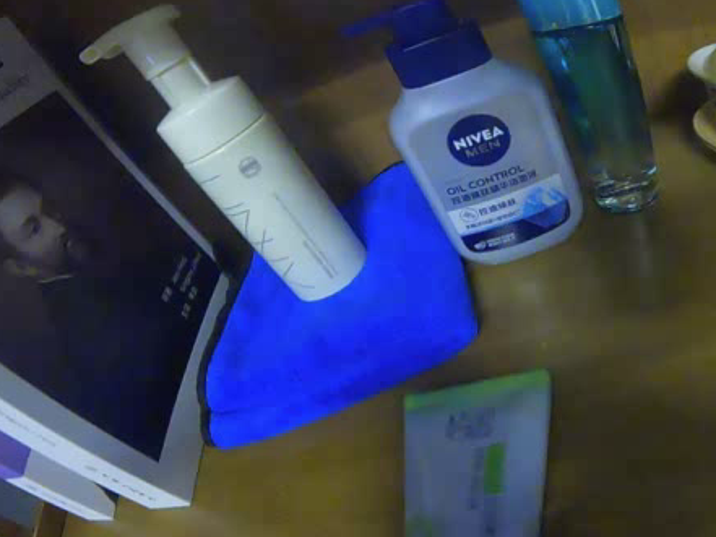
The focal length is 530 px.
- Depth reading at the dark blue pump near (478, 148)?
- 0.193 metres, roughly.
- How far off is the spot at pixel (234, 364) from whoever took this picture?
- It's roughly 0.240 metres from the lens.
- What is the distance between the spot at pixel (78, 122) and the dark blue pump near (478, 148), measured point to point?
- Looks like 0.209 metres.
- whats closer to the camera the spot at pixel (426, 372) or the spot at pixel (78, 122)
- It looks like the spot at pixel (426, 372) is nearer.
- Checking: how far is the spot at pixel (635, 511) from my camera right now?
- About 0.127 metres.
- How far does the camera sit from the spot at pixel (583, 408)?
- I'd say 0.165 metres.
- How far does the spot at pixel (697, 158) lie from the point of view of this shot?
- It's about 0.232 metres away.
